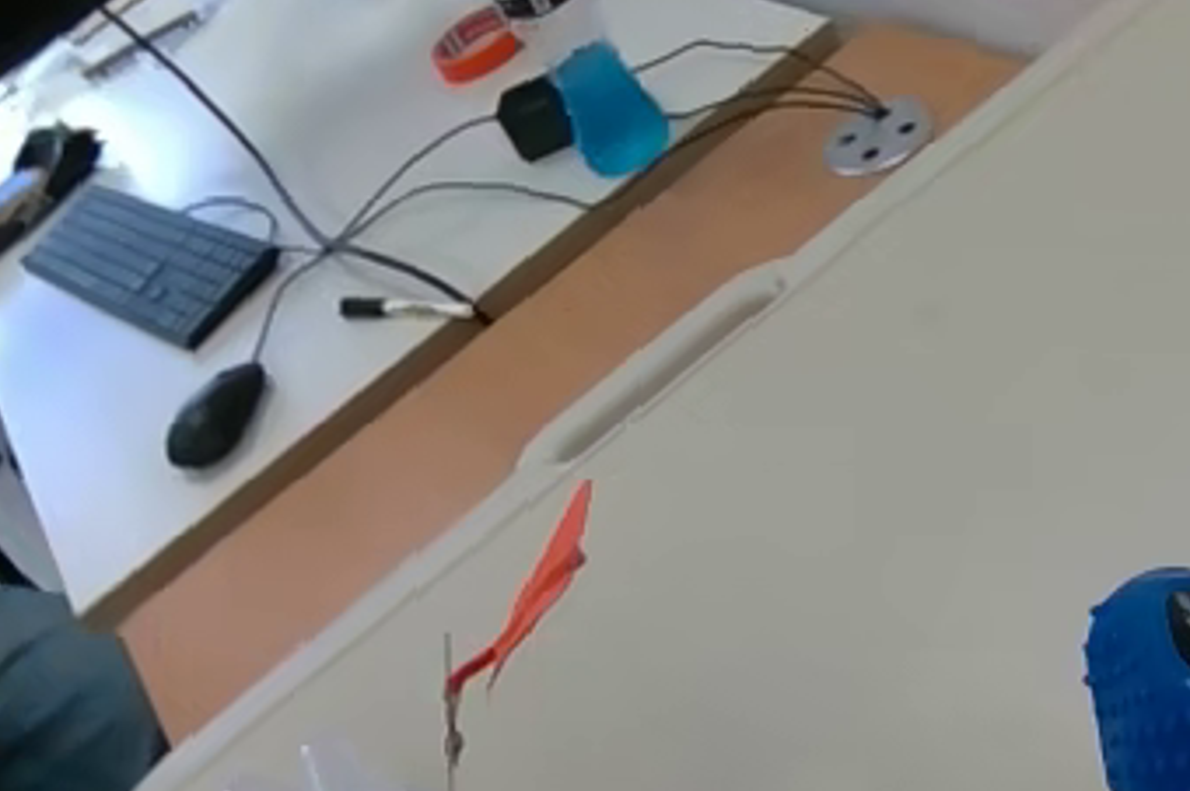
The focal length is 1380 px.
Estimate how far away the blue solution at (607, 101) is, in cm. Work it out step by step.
True span ≈ 8.9 cm
Edges: (582, 51), (640, 167)
Span in the image = √((640 − 582)² + (167 − 51)²) = 130 px
Distance = focal length × true span ÷ span in the image = 1380 × 8.9 ÷ 130 = 94.5 cm
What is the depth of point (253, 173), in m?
1.268
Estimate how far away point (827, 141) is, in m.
0.919
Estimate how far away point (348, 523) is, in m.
0.884
